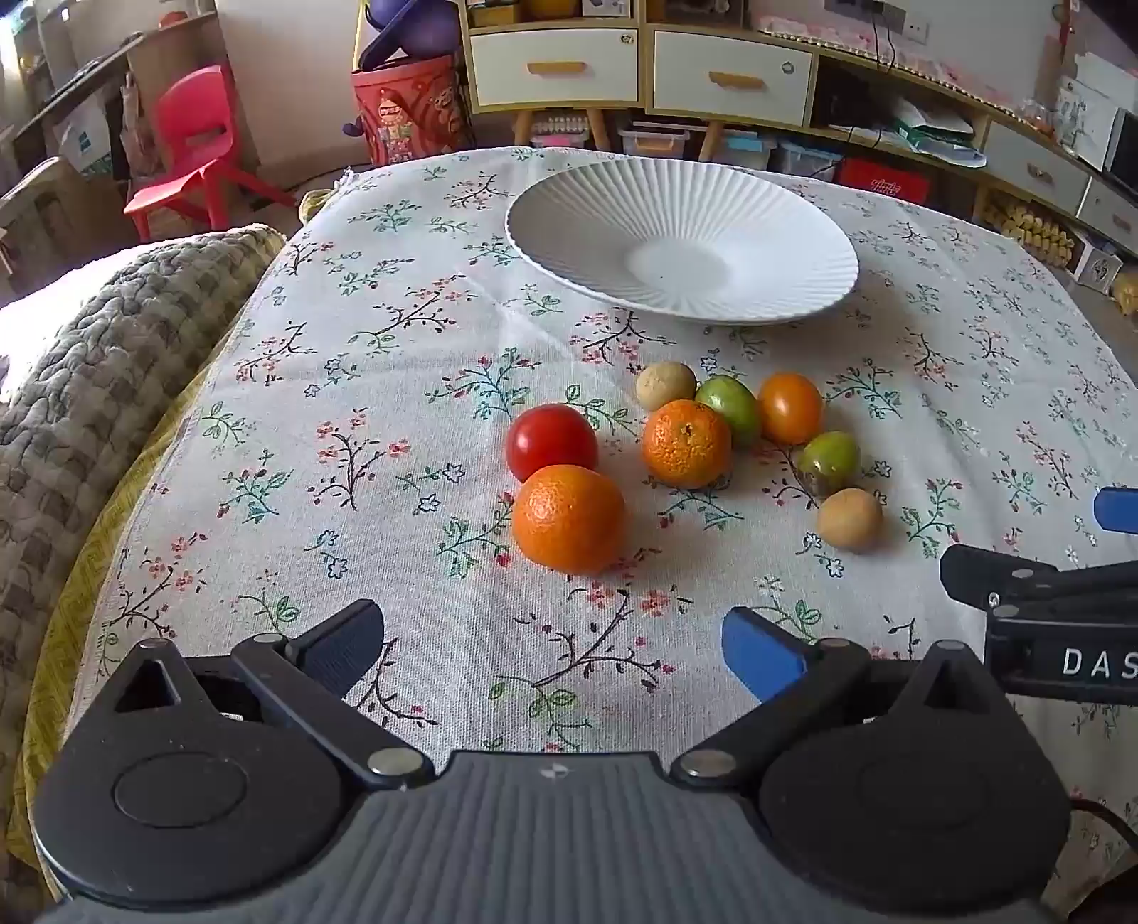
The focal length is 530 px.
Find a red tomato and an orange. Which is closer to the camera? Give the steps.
Red tomato: pixel (551, 434), depth ≈ 20.2 cm
Orange: pixel (567, 508), depth ≈ 17.2 cm
Depths: 17.2 < 20.2
Closer: orange
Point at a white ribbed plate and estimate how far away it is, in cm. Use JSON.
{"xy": [685, 239], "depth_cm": 32.3}
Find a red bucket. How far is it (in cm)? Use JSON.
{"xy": [409, 104], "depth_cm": 95.4}
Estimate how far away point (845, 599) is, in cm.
18.2
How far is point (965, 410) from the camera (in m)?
0.240
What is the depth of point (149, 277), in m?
0.285
